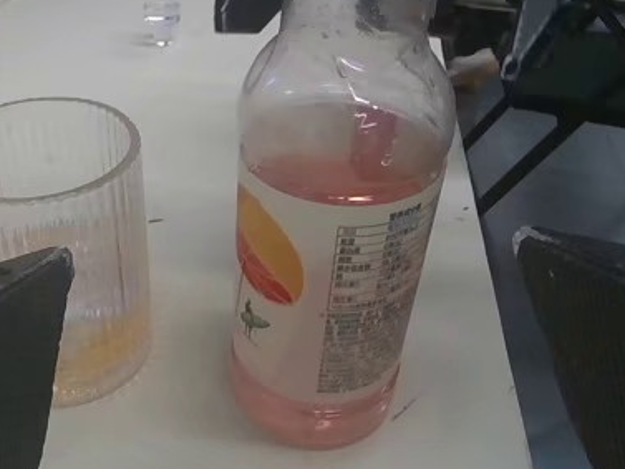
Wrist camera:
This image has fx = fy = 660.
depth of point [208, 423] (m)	0.243
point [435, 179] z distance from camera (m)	0.187
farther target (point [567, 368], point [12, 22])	point [12, 22]
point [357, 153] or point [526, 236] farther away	point [357, 153]
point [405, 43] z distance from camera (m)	0.170
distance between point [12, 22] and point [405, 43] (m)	0.470
